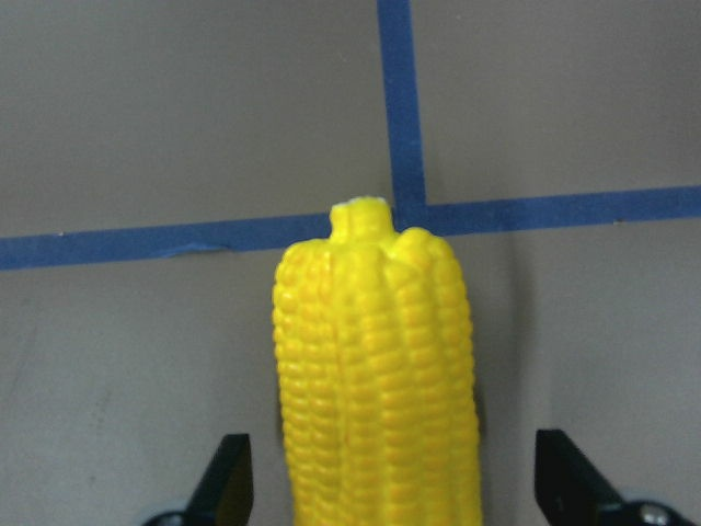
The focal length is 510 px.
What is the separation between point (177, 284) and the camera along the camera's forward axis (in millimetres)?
157

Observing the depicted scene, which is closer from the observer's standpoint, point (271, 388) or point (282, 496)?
point (282, 496)

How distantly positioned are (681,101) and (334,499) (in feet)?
0.498

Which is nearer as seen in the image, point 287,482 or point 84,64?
point 287,482

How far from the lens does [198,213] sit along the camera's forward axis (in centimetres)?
15.6

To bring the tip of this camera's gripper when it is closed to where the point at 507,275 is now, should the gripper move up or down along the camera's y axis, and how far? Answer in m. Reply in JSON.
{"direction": "up", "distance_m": 0.054}

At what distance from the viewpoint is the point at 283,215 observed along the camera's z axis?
156mm

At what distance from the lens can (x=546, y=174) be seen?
6.12 inches

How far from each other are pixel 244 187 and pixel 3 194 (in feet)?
0.242

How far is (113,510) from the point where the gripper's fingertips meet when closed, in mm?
90

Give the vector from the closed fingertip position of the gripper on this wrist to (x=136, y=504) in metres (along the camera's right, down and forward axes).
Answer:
(-0.080, 0.019, 0.000)

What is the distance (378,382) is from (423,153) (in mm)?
76

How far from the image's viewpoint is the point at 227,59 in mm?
153

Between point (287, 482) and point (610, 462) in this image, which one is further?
point (610, 462)

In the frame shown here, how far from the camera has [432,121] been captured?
154 mm

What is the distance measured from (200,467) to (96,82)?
0.401ft

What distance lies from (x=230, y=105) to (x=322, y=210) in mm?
42

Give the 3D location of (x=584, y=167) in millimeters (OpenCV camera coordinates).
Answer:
(71, -29, 155)

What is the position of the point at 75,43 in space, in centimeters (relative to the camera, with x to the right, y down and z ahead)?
(-8.4, -6.6, 15.3)

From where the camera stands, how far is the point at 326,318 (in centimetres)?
11.1

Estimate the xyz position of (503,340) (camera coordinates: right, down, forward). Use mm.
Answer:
(47, 24, 158)

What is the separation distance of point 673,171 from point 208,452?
0.168m

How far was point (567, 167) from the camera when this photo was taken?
155 millimetres

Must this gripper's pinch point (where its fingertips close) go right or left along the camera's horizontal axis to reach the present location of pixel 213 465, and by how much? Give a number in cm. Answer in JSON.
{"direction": "left", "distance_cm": 4.9}

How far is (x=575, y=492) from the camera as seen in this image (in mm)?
114
